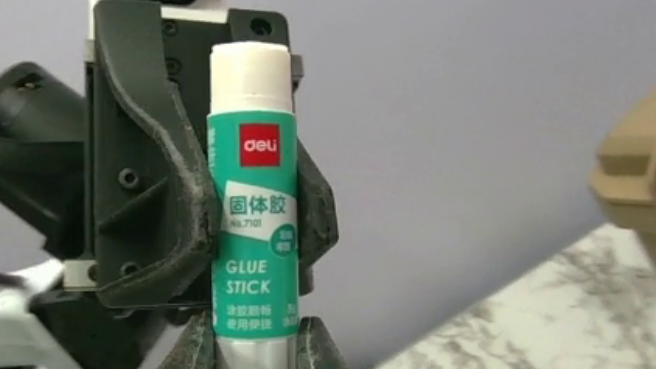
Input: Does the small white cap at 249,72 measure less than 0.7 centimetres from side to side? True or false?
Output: False.
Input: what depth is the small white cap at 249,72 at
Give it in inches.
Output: 5.1 inches.
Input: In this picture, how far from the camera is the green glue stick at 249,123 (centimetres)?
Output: 12.8 centimetres.
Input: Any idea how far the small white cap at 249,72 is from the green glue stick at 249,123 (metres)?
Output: 0.012 metres.
